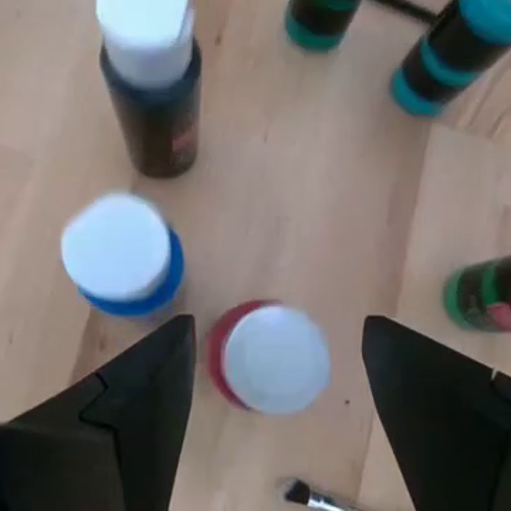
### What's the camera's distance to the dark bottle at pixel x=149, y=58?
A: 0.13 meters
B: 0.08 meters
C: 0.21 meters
A: 0.13 meters

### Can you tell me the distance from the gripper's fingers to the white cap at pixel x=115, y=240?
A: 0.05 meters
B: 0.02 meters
A: 0.05 meters

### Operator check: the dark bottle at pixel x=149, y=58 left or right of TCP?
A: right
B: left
B: left

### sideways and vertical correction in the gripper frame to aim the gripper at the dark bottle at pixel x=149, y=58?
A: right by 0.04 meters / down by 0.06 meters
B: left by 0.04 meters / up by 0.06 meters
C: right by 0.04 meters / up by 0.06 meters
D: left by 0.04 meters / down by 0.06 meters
B: left by 0.04 meters / up by 0.06 meters

